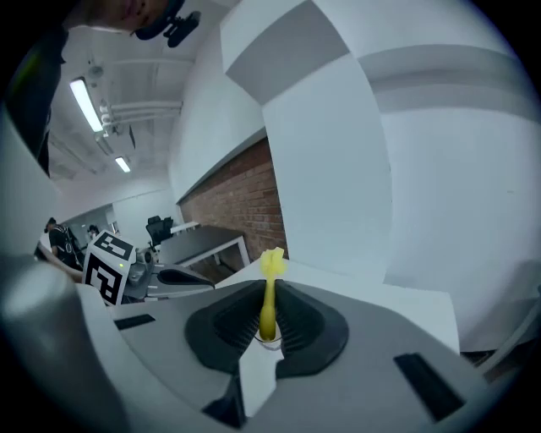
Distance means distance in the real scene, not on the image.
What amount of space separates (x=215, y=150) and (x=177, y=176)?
223.1 cm

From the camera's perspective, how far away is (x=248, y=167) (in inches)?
35.77

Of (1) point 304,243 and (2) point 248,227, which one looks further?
(2) point 248,227

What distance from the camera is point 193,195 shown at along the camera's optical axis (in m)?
2.220

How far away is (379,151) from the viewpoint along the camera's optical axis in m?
0.248

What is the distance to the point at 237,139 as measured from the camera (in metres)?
0.699

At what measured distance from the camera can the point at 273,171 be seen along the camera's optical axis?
2.484 feet

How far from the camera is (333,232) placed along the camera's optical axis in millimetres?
409

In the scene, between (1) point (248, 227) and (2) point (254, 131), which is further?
(1) point (248, 227)

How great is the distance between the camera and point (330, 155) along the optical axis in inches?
13.51

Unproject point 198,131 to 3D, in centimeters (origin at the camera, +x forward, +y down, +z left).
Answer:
(107.9, -89.7, 76.3)

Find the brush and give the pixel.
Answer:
(270, 275)

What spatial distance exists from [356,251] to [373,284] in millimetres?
128

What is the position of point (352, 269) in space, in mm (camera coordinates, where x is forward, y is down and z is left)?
(385, 179, -282)

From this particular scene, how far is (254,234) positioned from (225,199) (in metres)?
0.521

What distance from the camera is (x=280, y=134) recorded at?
0.437 m

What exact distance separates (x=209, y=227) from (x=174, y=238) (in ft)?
1.693

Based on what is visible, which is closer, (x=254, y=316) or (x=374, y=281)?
(x=254, y=316)
